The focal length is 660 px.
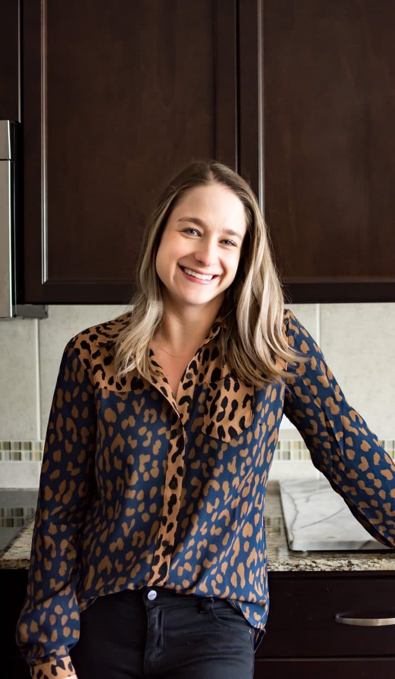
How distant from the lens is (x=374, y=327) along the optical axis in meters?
1.87

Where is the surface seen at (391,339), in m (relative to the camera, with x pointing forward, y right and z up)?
(1.87, 0.55, 0.00)

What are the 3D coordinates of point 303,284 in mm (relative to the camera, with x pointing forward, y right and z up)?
(1493, 240, 125)

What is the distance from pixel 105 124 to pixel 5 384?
82cm

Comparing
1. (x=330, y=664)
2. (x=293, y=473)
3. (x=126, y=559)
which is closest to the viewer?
(x=126, y=559)

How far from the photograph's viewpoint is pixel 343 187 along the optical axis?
149 cm

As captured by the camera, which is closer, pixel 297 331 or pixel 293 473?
pixel 297 331

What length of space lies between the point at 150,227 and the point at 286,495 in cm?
86

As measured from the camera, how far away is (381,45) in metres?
1.48

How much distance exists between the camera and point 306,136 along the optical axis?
1.49 m

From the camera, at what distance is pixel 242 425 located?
112 centimetres

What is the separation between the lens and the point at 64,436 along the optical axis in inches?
44.9

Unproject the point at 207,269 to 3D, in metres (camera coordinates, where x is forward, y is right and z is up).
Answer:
(1.12, 0.02, 0.12)

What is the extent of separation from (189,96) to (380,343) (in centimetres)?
86

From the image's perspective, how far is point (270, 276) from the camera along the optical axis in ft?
3.95

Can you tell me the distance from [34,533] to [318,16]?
125 cm

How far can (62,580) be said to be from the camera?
113 centimetres

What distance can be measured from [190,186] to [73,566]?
69cm

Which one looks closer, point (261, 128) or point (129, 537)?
point (129, 537)

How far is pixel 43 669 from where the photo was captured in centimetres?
110

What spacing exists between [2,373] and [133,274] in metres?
0.62

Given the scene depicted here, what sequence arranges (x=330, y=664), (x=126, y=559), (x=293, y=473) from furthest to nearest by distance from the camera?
(x=293, y=473) > (x=330, y=664) > (x=126, y=559)
